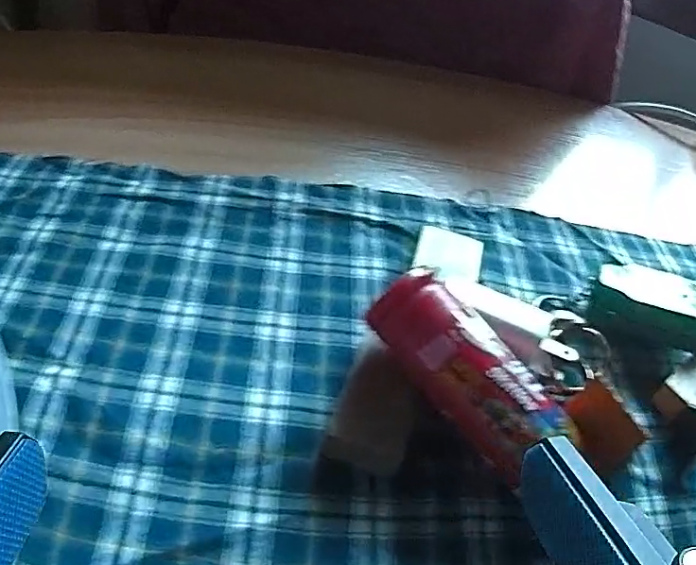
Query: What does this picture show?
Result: A robot or hand-held gripper's blue-tipped jaws reach over a wooden table with a plaid cloth, where a red package lies among a cluster of small objects.
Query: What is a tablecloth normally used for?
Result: It is used to cover and protect a table.
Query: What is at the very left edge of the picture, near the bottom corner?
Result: It is a blue gripper jaw tip.
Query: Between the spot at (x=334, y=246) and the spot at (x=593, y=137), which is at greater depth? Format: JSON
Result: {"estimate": "spot at (x=593, y=137)"}
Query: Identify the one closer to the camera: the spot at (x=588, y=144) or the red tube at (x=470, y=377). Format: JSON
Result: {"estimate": "red tube at (x=470, y=377)"}
